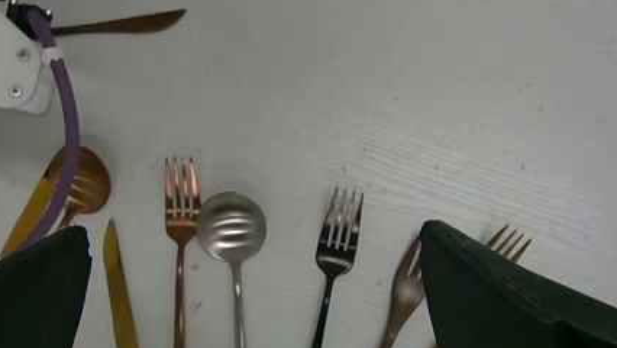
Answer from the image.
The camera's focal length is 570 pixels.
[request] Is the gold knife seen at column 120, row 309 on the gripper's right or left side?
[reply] Left.
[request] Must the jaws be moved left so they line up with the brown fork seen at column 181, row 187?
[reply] Yes.
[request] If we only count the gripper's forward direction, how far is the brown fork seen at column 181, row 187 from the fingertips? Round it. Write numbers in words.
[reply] Seventeen centimetres.
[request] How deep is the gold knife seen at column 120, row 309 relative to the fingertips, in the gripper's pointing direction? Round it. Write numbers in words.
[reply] Ten centimetres.
